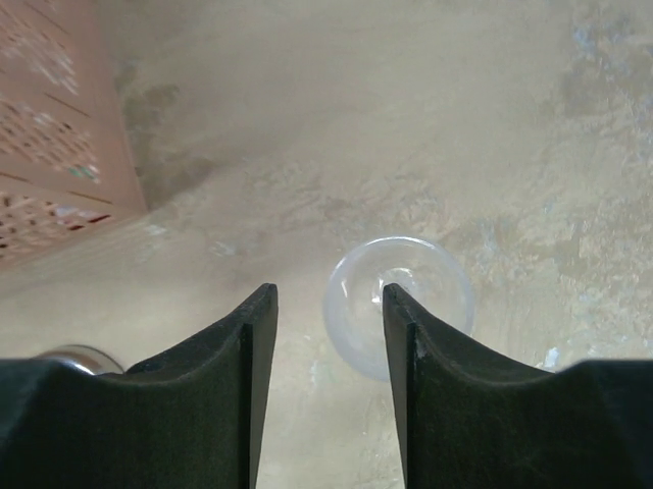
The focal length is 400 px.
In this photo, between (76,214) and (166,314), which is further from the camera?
(166,314)

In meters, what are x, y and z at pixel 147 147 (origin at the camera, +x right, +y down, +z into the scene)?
(-0.177, -0.098, 0.379)

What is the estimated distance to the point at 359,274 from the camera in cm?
33.6

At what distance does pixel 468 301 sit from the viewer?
0.32m

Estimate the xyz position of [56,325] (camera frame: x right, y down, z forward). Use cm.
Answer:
(-26.7, 7.3, 38.1)

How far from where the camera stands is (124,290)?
1.220 ft

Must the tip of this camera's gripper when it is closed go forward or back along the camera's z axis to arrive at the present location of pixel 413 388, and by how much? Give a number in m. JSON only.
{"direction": "back", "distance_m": 0.053}

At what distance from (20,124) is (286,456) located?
1.039 ft

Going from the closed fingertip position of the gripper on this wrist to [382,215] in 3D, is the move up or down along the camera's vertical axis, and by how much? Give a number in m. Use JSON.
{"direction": "up", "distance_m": 0.045}

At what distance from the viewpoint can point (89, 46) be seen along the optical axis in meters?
0.37

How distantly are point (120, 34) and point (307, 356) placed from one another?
363mm

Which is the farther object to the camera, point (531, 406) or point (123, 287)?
point (123, 287)

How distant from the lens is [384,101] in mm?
343

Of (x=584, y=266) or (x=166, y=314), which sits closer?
(x=584, y=266)

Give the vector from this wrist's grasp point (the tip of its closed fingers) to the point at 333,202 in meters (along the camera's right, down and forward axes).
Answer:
(0.001, -0.057, 0.195)

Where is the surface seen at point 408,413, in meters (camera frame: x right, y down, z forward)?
(0.019, 0.042, 0.103)

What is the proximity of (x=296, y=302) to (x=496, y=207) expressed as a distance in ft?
0.60

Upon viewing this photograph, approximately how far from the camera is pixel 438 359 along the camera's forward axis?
8.0 centimetres

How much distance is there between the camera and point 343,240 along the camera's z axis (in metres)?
0.34

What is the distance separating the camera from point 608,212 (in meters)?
0.31

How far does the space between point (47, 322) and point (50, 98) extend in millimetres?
213

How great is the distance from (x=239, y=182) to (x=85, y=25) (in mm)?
214

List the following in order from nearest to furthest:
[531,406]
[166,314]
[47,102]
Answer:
[531,406] → [47,102] → [166,314]

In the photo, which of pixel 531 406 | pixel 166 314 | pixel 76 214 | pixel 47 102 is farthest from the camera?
pixel 166 314

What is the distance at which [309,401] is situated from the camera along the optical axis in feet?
1.10

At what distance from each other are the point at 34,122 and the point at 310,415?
302 mm

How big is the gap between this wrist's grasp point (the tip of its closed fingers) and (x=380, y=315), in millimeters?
189
